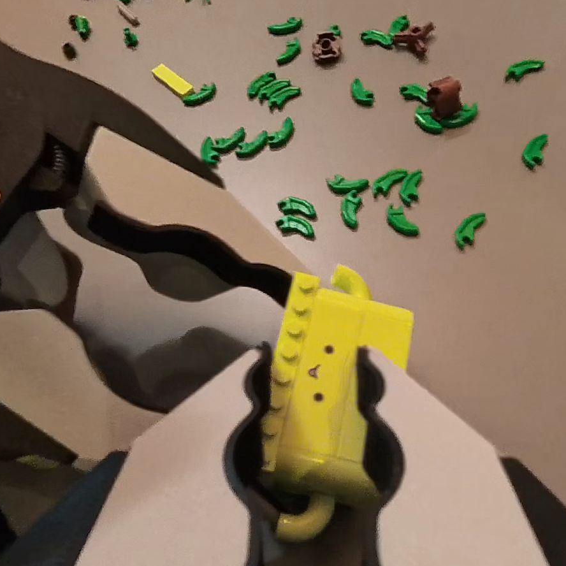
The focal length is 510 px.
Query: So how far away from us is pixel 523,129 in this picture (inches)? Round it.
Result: Roughly 10 in.
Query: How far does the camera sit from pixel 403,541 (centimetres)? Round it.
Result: Roughly 7 cm.
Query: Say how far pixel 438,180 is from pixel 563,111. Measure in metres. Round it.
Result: Roughly 0.07 m.
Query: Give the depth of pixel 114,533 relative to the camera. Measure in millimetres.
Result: Roughly 72 mm.
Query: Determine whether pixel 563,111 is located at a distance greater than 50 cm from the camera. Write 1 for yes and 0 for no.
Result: 0
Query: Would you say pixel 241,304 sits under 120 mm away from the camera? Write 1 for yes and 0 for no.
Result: 0
